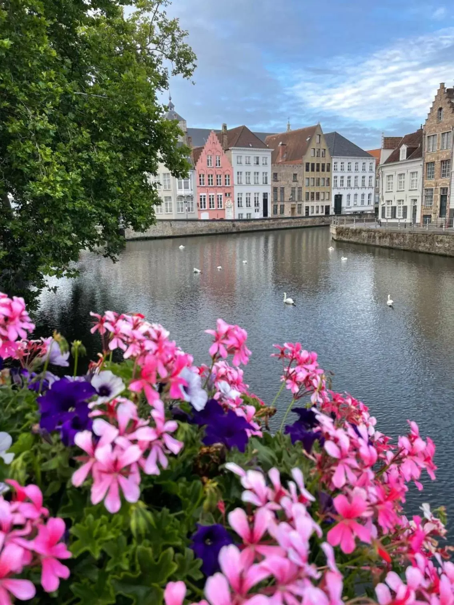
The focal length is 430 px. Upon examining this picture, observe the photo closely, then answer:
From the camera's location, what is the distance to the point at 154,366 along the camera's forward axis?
1.39 meters

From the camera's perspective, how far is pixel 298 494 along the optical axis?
1336 millimetres

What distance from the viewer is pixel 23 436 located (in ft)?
4.76

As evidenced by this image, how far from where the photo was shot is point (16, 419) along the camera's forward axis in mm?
1683

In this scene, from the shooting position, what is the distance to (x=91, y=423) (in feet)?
4.67

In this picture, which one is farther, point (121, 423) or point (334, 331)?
point (334, 331)

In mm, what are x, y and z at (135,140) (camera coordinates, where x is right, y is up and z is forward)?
(-2609, 4610, 12305)

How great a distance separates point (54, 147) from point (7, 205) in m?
1.73

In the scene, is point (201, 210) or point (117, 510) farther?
point (201, 210)

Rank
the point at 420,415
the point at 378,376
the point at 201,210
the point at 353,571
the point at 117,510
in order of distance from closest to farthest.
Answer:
the point at 117,510, the point at 353,571, the point at 420,415, the point at 378,376, the point at 201,210

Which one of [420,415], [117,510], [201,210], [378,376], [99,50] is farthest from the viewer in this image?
[201,210]

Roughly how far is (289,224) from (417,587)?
196 ft

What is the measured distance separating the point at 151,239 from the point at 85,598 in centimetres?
4575

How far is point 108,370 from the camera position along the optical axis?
1.74 m

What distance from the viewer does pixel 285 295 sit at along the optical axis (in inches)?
634

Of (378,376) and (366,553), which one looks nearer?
(366,553)

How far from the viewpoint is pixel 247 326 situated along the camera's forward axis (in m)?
13.1

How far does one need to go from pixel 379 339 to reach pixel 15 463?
11.7 meters

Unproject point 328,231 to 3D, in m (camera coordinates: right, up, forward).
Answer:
(12.49, 8.70, 53.34)

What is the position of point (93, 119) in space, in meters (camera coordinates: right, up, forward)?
(-3.53, 4.85, 11.44)

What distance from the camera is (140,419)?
128 cm

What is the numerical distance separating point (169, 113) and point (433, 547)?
56567 millimetres

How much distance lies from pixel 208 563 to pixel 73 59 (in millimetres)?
14058
